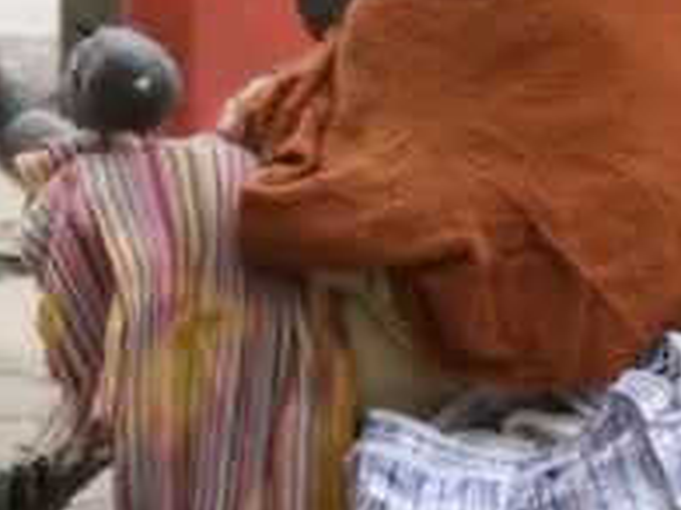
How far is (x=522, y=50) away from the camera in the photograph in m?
13.0

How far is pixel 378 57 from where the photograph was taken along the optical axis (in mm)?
13168

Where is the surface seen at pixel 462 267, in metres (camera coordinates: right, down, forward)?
(0.17, 0.02, 12.80)

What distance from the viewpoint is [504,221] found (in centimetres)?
1288

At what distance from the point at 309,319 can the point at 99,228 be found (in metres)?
0.39

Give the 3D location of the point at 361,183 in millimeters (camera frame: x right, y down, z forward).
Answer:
(30, -101, 12879)

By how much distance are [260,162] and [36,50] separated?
13.1m

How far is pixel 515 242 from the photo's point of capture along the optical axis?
42.2 ft

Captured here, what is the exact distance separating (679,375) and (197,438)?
0.78m

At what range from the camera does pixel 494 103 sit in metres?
13.0

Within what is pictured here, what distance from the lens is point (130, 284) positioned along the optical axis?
13.3m

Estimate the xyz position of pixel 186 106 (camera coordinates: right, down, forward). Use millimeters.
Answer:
(-366, -354, 21642)

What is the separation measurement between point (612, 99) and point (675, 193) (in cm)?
16

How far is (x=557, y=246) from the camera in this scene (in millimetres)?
12813

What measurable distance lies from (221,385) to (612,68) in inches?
31.0

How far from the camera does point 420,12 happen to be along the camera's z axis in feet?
43.0

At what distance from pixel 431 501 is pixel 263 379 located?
48cm

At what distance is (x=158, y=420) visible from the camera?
43.5 ft
